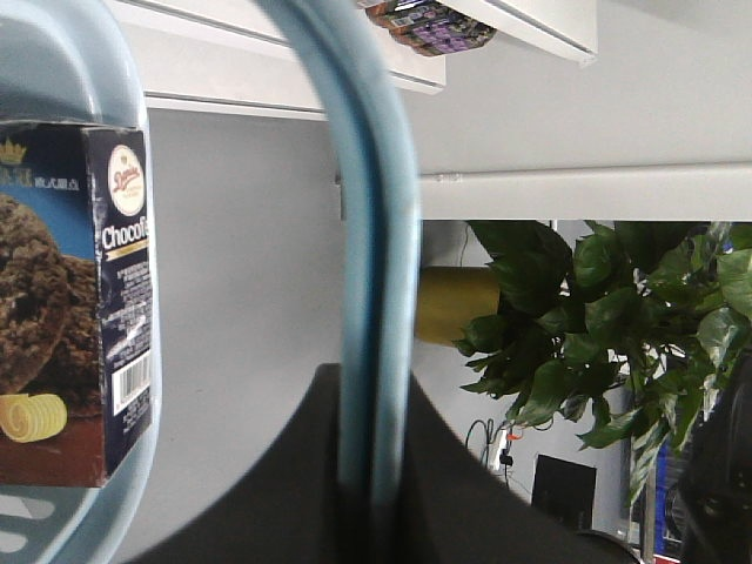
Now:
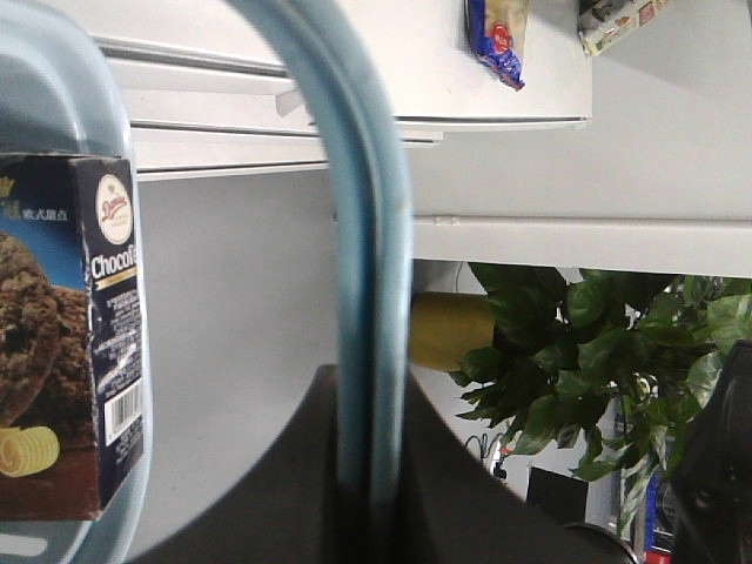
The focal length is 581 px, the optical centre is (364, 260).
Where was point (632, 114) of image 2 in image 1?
[639, 58]
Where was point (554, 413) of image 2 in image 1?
[560, 380]
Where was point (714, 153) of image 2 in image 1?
[723, 94]
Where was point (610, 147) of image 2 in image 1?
[616, 93]
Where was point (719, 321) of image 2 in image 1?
[729, 276]
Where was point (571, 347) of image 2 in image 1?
[578, 308]
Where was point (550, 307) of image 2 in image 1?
[555, 273]
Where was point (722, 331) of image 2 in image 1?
[732, 287]
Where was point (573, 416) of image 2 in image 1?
[580, 385]
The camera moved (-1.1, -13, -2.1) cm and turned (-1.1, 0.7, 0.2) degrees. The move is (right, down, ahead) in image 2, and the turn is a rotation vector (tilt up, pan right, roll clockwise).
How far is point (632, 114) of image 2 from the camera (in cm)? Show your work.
Same point in image 1: (639, 58)
Lens distortion: small
With the camera's turn undone = (639, 58) rotated by (1.1, -0.7, -0.2) degrees = (631, 46)
Disparity in y = 46 - 114 = -68 px
Pixels from centre = 46 - 260 = -214 px
Depth = (focal length * move down - pixels from centre * move ahead) / disparity = (581 * (-13) - (-214) * (-2.1)) / (-68) = (-7553 - 449.4) / (-68) = -8002.4 / (-68) = 117.7 cm
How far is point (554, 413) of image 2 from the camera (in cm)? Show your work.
Same point in image 1: (560, 380)
Lens distortion: small
With the camera's turn undone = (560, 380) rotated by (1.1, -0.7, -0.2) degrees = (552, 367)
Disparity in y = 367 - 413 = -46 px
Pixels from centre = 367 - 260 = 107 px
Depth = (focal length * move down - pixels from centre * move ahead) / disparity = (581 * (-13) - 107 * (-2.1)) / (-46) = (-7553 - (-224.7)) / (-46) = -7328.3 / (-46) = 159.3 cm
